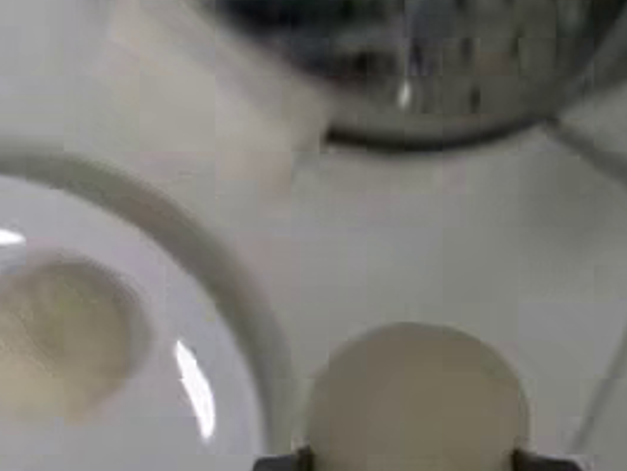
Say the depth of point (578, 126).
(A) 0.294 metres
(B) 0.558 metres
(B) 0.558 metres
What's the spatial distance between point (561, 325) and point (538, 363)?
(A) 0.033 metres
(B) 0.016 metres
(A) 0.033 metres
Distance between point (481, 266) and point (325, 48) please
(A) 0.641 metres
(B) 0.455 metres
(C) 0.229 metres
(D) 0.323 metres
(C) 0.229 metres
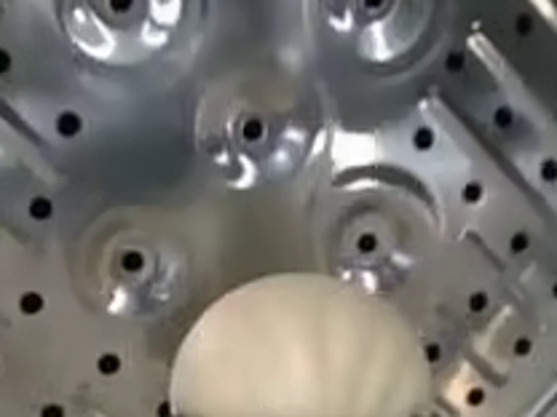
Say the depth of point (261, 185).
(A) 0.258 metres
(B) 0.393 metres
(A) 0.258 metres
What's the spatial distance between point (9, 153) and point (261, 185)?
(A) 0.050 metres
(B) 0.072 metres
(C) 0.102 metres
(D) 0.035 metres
(B) 0.072 metres
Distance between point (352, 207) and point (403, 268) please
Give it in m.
0.026 metres.
